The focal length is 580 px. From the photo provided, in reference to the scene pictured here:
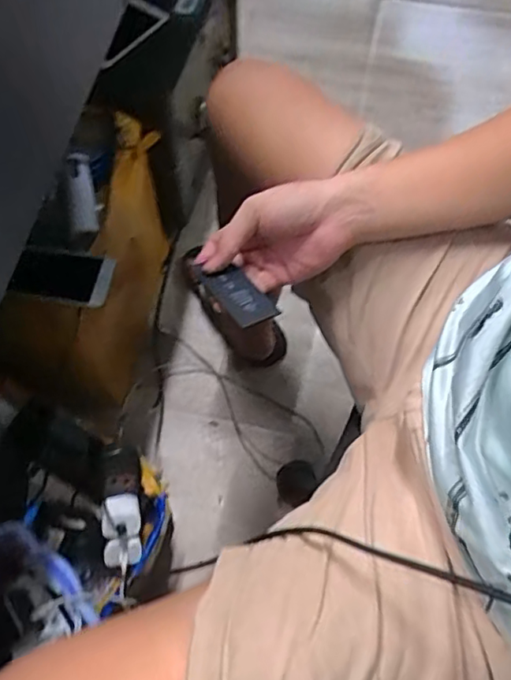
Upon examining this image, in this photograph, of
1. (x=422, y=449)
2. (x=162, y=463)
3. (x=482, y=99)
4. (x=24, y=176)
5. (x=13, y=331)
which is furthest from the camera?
(x=482, y=99)

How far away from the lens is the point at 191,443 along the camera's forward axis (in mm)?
974

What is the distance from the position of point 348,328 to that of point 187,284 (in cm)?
61.1

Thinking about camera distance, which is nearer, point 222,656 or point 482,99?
point 222,656

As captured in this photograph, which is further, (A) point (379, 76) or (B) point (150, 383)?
(A) point (379, 76)

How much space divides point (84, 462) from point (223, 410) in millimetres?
277

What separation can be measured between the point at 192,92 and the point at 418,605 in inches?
32.65

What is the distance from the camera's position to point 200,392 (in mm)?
1016

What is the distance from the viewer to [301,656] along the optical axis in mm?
375

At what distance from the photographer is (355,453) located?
53.0 cm

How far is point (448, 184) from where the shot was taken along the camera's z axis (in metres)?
0.518

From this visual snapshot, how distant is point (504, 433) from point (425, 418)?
0.243 ft

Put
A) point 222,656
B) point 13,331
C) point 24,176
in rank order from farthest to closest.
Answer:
point 13,331 → point 24,176 → point 222,656

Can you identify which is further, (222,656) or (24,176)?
(24,176)

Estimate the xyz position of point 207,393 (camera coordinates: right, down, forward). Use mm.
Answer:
(-84, 94, 1016)

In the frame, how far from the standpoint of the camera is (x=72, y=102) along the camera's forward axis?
1.747 ft

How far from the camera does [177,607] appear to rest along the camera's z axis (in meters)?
0.433

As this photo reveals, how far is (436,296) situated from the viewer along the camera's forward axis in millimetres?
524

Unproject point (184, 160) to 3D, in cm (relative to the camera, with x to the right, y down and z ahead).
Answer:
(-12.4, -31.2, 102.6)

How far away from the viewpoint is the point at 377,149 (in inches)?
21.71

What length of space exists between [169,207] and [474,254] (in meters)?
0.649

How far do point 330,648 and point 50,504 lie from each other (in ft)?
1.496

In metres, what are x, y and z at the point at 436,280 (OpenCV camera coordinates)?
(0.160, -0.053, 0.524)
